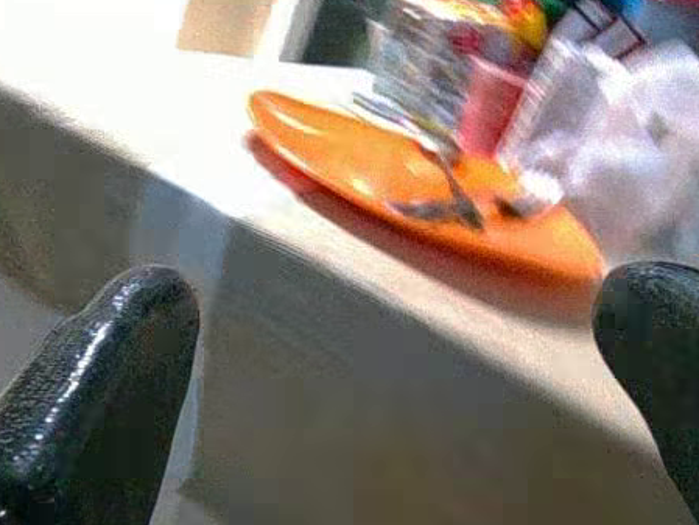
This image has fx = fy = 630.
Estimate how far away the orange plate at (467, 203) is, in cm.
37.6
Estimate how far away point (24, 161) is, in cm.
31.3
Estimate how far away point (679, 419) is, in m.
0.08
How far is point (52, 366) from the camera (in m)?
0.07
